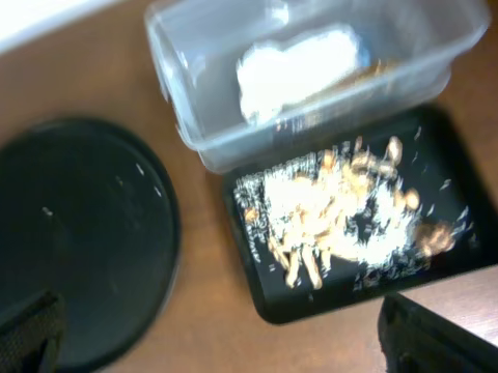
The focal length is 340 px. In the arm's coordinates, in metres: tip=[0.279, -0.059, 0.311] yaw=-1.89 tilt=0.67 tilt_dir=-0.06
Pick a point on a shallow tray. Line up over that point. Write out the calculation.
Shallow tray: at (421, 125)
Where the gripper would land: (272, 270)
Offset right in the image ≈ 0.185 m
Offset up in the image ≈ 0.174 m
Image right, in the arm's axes = (cos(yaw), sin(yaw)) = (cos(-1.89), sin(-1.89)) = (-0.314, -0.949)
Image up, in the arm's axes = (-sin(yaw), cos(yaw)) = (0.949, -0.314)
Move = offset right × image right + offset up × image up = 0.185 × (-0.314, -0.949) + 0.174 × (0.949, -0.314) = (0.107, -0.230) m
New position = tip + move = (0.279, -0.059) + (0.107, -0.230) = (0.386, -0.289) m
Length of the move = √(0.107² + (-0.230)²) = 0.254 m
Already lined up (within 0.02 m)? 0.254 ≥ 0.02, so no
